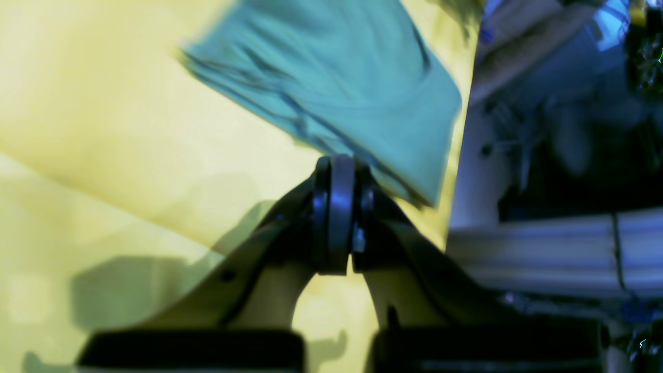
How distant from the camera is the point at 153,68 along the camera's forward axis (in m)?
0.155

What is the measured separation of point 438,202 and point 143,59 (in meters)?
0.260

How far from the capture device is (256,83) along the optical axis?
7.43 inches

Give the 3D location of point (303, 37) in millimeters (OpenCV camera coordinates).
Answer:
(-26, -118, 218)

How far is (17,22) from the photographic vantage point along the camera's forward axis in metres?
0.124

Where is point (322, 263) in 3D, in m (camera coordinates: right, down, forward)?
(-0.005, 0.027, 0.104)

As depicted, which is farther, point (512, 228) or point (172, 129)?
point (512, 228)

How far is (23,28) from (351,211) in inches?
6.79

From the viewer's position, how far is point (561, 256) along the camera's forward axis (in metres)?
0.271

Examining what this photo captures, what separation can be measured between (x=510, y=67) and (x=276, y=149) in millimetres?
1495

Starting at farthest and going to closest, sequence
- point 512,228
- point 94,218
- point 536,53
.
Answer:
point 536,53 > point 512,228 > point 94,218

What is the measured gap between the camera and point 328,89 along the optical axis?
0.227 meters

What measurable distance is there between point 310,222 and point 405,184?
0.600ft

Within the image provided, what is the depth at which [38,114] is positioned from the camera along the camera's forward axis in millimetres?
124

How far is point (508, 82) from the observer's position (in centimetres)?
138.0

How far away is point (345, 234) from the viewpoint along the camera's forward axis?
0.097m

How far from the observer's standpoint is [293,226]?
8.4 cm

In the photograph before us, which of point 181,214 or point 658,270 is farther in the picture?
point 658,270

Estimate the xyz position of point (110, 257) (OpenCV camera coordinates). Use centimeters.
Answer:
(-10.6, 3.2, 13.0)

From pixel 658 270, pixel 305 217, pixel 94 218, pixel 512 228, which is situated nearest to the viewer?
pixel 305 217

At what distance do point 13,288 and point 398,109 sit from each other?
0.923 ft

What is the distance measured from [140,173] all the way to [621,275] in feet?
1.210
